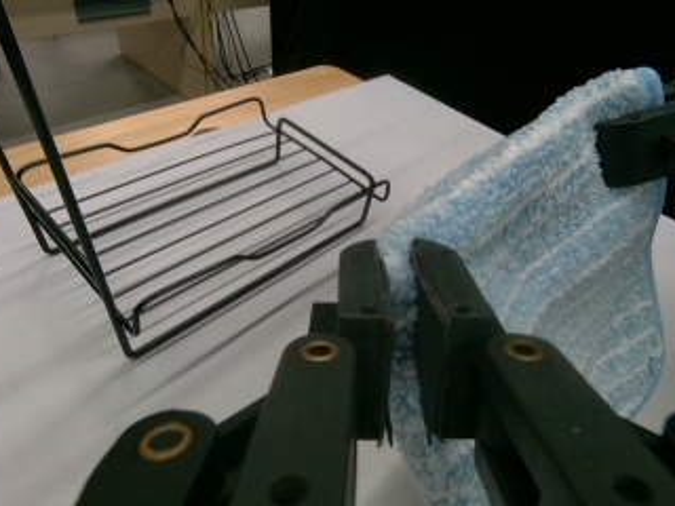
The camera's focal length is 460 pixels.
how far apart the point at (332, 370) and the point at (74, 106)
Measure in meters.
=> About 1.830 meters.
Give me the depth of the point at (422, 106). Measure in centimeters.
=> Maybe 54.4 centimeters.
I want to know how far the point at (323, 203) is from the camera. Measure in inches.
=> The depth is 15.1 inches.
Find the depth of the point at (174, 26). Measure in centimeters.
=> Around 156.0 centimeters.
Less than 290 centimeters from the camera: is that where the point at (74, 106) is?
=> yes
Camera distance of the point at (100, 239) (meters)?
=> About 0.318 meters from the camera.
